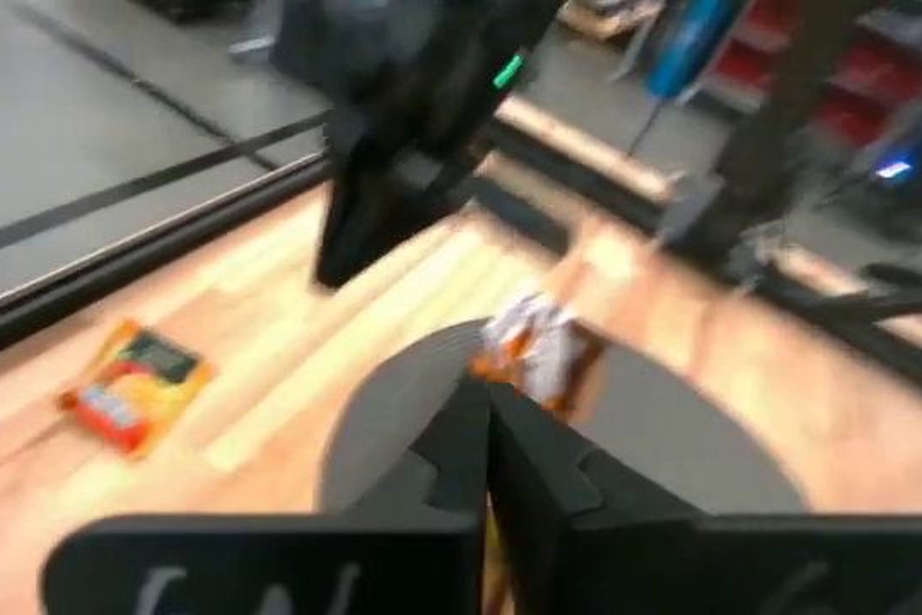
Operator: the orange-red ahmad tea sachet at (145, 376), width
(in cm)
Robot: 6.2 centimeters.
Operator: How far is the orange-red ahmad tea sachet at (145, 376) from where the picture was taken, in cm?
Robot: 33.4 centimeters.
